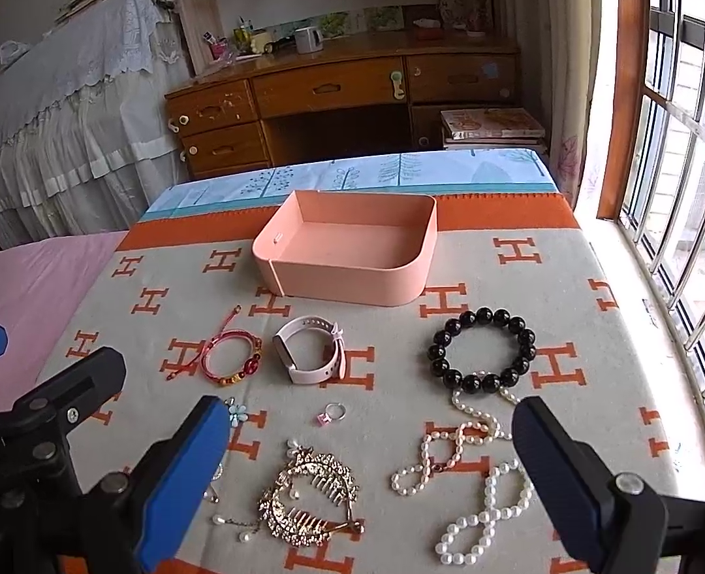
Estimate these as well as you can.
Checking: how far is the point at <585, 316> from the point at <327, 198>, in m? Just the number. 0.313
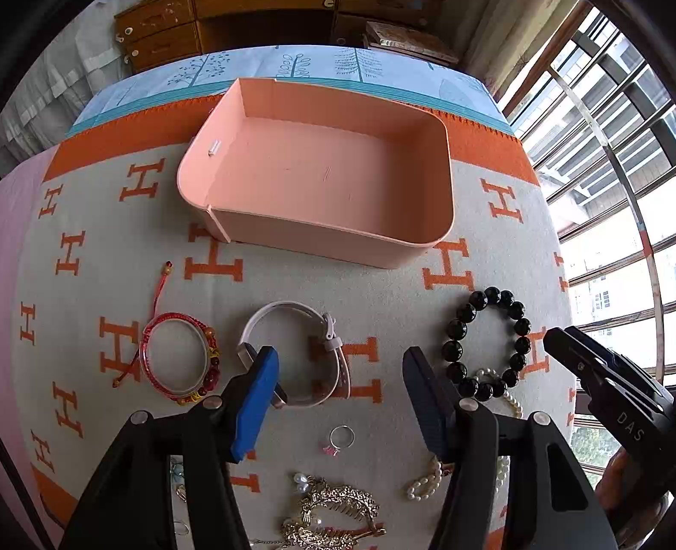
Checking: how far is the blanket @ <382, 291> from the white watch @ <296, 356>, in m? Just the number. 0.072
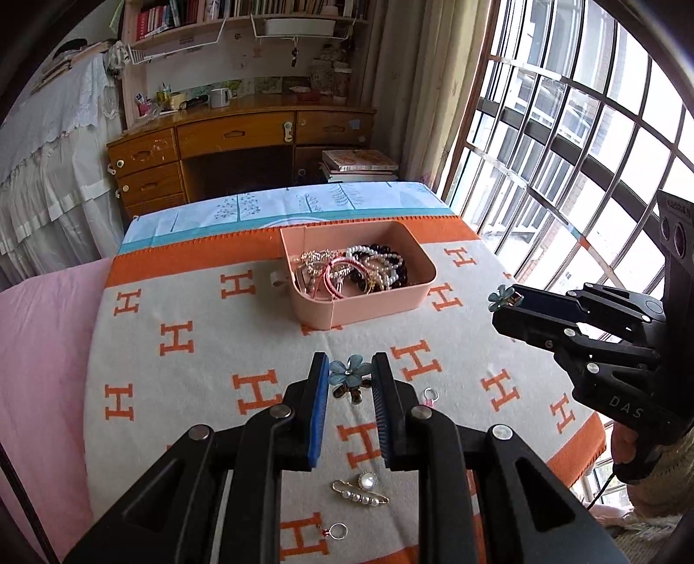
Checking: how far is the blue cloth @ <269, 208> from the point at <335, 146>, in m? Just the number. 0.765
